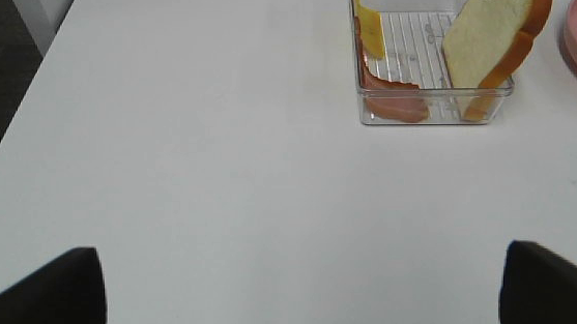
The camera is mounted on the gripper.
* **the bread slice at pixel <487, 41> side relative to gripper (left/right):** Right.
